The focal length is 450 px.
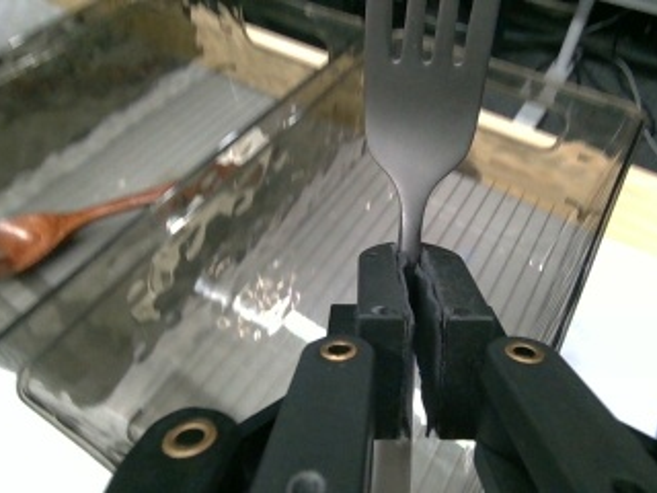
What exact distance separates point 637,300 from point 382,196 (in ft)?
0.522

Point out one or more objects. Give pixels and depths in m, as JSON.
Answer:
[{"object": "metal fork", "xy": [423, 105], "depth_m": 0.080}, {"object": "wooden spoon", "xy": [52, 231], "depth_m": 0.274}]

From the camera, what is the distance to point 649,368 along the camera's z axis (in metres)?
0.212

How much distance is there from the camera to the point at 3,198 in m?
0.311

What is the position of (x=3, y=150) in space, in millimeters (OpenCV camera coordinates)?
(-207, -61, 298)

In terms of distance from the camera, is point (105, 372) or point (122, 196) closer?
point (105, 372)

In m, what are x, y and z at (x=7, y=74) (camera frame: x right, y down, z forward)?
(-0.196, -0.105, 0.286)

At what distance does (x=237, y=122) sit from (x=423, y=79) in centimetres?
28.7

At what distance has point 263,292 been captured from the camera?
0.255 m

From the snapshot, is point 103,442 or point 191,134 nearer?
point 103,442

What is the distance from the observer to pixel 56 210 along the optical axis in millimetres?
307

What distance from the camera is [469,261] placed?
0.847 feet

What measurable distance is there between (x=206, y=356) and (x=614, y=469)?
0.216 metres

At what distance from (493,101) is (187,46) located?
0.259m

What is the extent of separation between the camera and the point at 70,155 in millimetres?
329

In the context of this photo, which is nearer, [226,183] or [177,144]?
[226,183]

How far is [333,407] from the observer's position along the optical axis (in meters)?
0.057

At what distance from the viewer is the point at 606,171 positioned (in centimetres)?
24.2
